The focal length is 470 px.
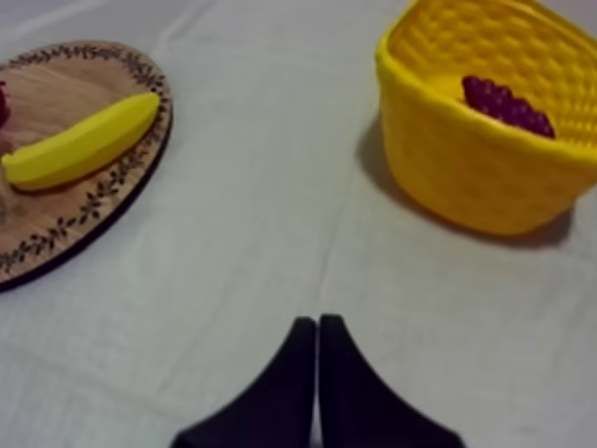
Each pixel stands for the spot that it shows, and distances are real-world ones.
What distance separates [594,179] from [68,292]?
0.335 meters

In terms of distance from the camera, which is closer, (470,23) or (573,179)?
(573,179)

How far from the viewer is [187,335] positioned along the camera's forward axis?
10.17 inches

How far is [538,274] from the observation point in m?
0.293

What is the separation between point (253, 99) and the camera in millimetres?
391

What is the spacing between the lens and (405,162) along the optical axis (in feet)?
0.971

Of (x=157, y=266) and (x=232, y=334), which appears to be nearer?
(x=232, y=334)

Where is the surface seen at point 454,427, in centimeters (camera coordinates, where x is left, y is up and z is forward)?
(-8.5, -11.3, 22.8)

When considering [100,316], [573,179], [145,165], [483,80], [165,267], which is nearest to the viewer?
[573,179]

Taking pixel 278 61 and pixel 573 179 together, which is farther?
pixel 278 61

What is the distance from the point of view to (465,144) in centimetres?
24.5

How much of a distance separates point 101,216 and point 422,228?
22.1cm

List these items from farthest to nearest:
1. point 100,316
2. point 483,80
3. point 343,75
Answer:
1. point 343,75
2. point 483,80
3. point 100,316

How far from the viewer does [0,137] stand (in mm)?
359

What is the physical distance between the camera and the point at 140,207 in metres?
0.313

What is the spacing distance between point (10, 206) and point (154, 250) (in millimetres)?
134

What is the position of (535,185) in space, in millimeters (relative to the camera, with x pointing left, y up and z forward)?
(-140, 23, 249)

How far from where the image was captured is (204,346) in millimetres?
255

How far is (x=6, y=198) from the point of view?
0.314 m

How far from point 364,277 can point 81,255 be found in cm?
18.7

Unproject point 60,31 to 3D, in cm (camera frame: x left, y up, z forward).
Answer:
(28.8, 22.7, 46.7)

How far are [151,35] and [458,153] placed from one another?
36.3cm

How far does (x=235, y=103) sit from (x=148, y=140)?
87 mm
